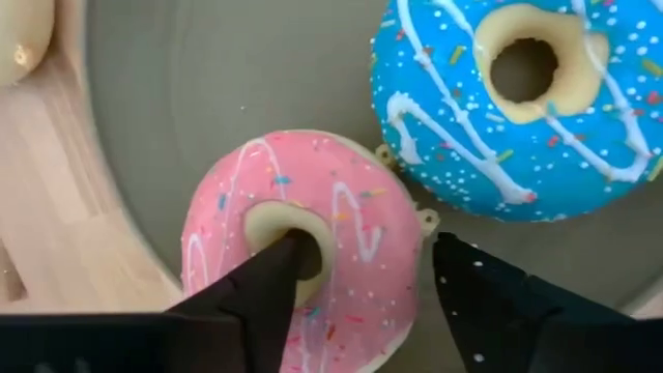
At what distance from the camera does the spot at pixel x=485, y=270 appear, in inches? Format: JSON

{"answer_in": 3.0}

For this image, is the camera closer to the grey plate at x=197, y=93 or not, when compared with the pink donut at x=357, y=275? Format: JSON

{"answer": false}

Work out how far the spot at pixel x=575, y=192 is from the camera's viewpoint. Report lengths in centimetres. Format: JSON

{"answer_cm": 8.7}

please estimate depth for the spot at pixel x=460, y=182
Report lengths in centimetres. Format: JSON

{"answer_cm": 9.2}

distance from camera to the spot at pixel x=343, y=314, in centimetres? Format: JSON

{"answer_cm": 9.6}

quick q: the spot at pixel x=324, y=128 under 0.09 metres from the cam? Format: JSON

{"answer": false}

